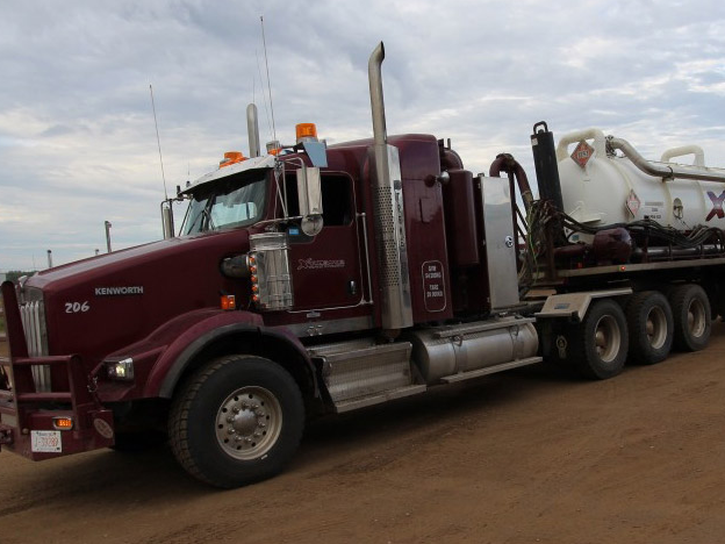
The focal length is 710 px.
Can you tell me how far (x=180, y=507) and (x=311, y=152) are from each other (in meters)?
3.06

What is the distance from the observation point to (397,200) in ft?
23.3

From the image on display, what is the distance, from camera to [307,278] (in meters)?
6.64

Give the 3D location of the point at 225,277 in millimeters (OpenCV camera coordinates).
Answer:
(-1171, 44, 6166)

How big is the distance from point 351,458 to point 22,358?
9.16 ft

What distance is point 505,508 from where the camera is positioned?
464 cm

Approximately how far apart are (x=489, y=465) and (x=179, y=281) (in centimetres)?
295

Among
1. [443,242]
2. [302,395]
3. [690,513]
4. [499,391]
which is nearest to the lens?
[690,513]

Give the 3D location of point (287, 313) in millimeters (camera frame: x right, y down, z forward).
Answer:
(-682, 377, 6527)

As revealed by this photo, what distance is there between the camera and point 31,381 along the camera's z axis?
5.59 m

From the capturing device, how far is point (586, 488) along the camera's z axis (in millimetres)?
4875

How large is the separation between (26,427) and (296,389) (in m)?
2.03

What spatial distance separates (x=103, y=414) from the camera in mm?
5191

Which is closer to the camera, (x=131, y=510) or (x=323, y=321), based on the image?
(x=131, y=510)

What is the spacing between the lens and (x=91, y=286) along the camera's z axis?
18.2 ft

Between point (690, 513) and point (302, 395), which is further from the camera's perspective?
point (302, 395)

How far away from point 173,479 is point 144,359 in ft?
4.55

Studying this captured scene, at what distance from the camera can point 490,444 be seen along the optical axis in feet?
20.8

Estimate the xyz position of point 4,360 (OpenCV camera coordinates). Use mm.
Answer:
(-2806, 697, 5715)

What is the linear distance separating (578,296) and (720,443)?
358cm

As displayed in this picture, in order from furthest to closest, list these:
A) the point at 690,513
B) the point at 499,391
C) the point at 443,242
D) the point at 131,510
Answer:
the point at 499,391 → the point at 443,242 → the point at 131,510 → the point at 690,513

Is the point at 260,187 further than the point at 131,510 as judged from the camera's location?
Yes

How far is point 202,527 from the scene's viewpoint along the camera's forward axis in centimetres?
484
